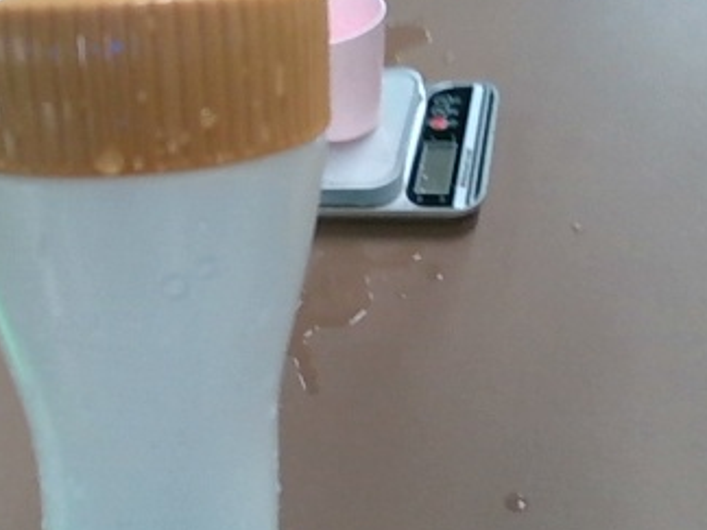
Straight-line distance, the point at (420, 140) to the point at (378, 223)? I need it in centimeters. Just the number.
7.0

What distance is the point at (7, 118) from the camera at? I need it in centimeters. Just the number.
8.5

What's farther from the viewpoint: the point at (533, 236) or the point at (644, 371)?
point at (533, 236)

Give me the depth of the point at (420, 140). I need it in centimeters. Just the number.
60.6

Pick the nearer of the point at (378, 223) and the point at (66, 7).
point at (66, 7)

